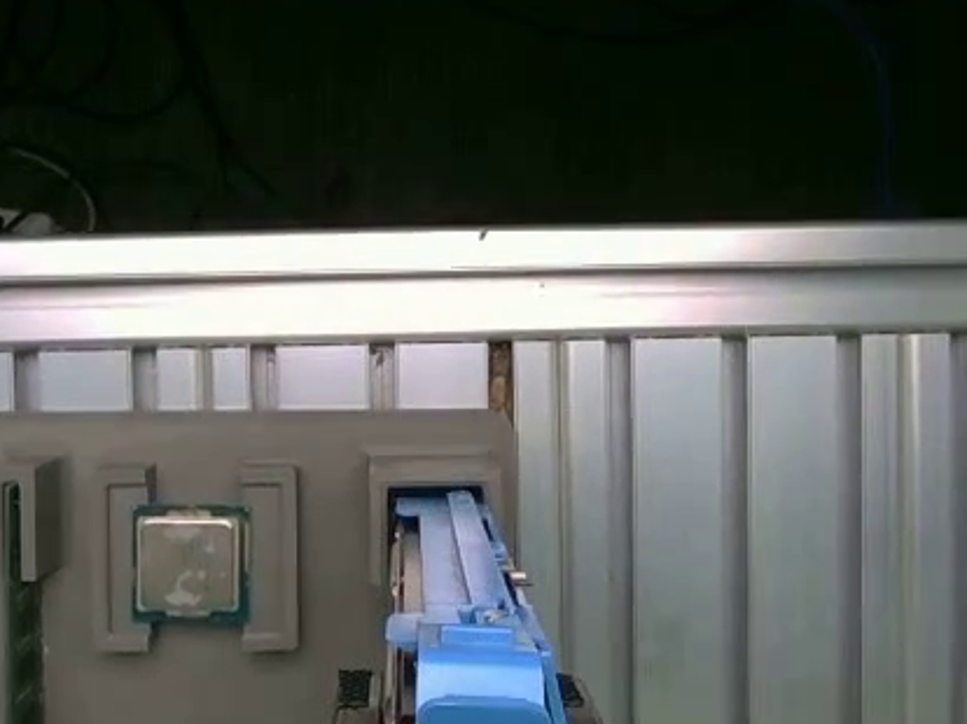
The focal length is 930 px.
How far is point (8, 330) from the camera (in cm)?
30.9
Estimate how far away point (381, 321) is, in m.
0.313
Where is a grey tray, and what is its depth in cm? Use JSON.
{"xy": [318, 451], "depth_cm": 30.5}
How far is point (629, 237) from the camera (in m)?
0.313
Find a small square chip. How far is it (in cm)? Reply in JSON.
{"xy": [190, 561], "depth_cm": 29.2}
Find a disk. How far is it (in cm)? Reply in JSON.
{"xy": [451, 566], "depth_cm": 19.1}
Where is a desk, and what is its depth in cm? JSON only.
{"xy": [788, 486], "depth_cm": 31.8}
